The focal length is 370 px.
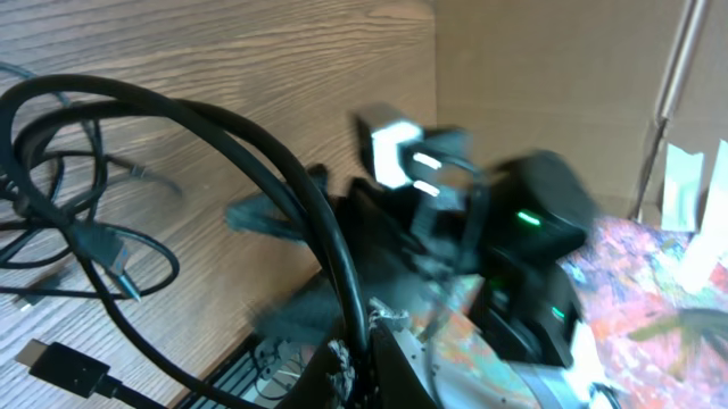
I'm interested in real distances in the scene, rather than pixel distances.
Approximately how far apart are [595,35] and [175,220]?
741 mm

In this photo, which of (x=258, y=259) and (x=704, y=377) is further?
(x=704, y=377)

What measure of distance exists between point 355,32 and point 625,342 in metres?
0.93

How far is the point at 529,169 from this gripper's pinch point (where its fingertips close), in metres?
0.17

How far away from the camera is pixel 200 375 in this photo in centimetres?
45.1

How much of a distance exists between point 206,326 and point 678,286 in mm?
906

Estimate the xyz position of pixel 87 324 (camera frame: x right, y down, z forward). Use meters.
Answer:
(-0.253, 0.108, 0.332)

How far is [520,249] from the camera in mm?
239

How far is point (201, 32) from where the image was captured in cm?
36.9

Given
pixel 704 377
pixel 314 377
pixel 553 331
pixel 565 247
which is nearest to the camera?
pixel 314 377

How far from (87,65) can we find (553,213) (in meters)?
0.36

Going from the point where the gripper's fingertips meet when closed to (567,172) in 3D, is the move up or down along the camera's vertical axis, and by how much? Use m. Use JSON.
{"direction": "up", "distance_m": 0.055}

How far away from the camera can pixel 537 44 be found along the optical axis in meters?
0.71

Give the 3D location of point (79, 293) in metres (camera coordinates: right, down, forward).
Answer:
(-0.252, 0.078, 0.322)

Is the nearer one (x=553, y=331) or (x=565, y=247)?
(x=565, y=247)

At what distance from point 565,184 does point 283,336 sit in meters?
0.19

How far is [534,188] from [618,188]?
667 millimetres

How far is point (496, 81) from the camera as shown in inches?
30.69

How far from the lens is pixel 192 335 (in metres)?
0.43

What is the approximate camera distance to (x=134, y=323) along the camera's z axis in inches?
14.53

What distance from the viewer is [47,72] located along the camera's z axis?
0.28 m

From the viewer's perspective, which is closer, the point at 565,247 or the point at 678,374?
the point at 565,247

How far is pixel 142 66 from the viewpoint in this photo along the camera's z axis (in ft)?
1.08

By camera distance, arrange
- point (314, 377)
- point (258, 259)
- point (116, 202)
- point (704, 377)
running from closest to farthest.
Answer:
point (314, 377), point (116, 202), point (258, 259), point (704, 377)

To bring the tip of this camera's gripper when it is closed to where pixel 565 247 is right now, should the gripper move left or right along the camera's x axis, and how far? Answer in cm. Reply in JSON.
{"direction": "right", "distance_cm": 12.4}

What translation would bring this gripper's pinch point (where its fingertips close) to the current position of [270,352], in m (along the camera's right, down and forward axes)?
(-0.131, 0.171, 0.414)

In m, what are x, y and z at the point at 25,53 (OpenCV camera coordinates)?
(-0.245, -0.109, 0.265)
